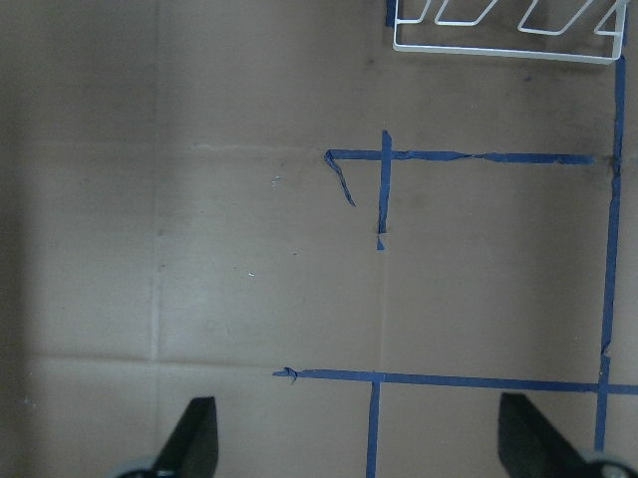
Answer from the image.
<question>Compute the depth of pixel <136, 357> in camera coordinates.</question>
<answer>52.0 cm</answer>
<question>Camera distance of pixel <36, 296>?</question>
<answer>52.5 cm</answer>
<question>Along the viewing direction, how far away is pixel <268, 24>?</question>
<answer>49.6 cm</answer>
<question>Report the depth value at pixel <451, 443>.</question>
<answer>50.2 cm</answer>
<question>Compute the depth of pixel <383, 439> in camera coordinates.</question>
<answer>50.6 cm</answer>
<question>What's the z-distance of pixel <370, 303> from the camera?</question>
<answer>50.1 cm</answer>
